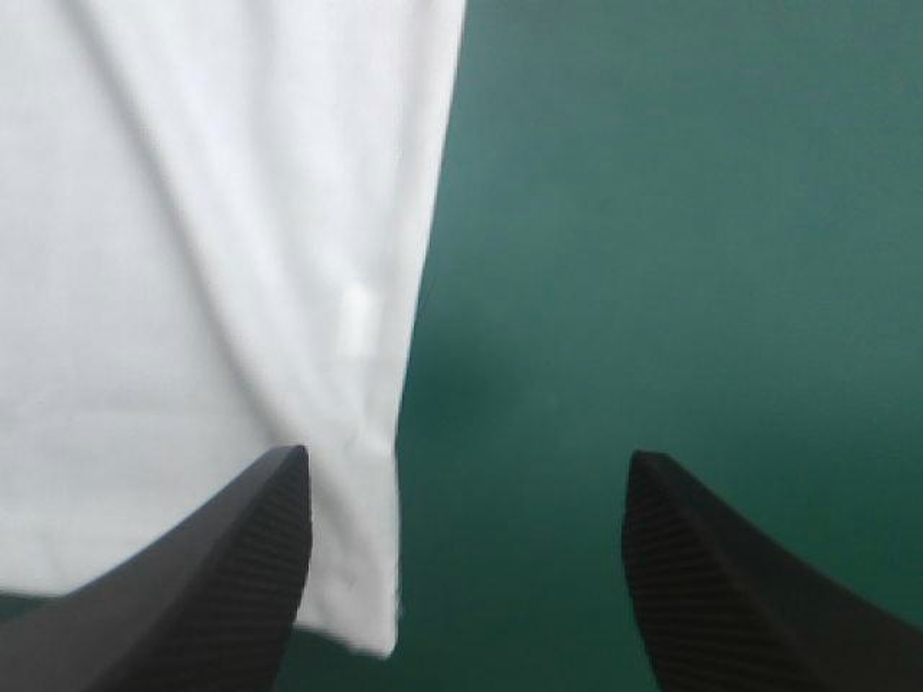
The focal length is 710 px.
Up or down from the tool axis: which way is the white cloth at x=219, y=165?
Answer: It's up.
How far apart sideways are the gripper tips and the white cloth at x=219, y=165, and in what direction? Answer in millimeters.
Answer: 73 mm left, roughly.
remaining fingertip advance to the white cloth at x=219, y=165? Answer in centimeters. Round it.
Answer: The white cloth at x=219, y=165: 11 cm.
